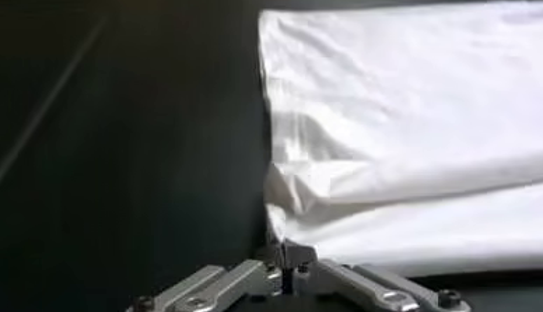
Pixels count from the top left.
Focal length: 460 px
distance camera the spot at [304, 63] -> Approximately 0.40 m.
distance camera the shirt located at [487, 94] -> Approximately 0.35 m.
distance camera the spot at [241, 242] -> Approximately 0.26 m.
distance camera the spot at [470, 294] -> Approximately 0.24 m.
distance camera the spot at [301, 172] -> Approximately 0.28 m.
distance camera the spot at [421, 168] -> Approximately 0.28 m.
